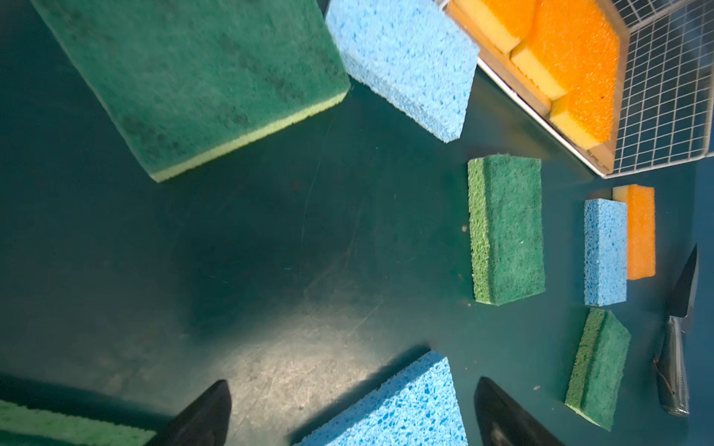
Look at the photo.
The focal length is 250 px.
How far off is the green sponge located at (x=504, y=178) from the hand's fingertips? Round it. Answer in a sentence. Answer: The gap from the gripper tips to the green sponge located at (x=504, y=178) is around 7 in.
Is the gripper lined up with the blue sponge located at (x=407, y=51) to within 2 in? Answer: no
How far forward of the tool tip is the orange sponge located at (x=638, y=196), along the tool axis? Round it. Answer in a sentence. Answer: In the gripper's forward direction, the gap from the tips to the orange sponge located at (x=638, y=196) measures 10 in.
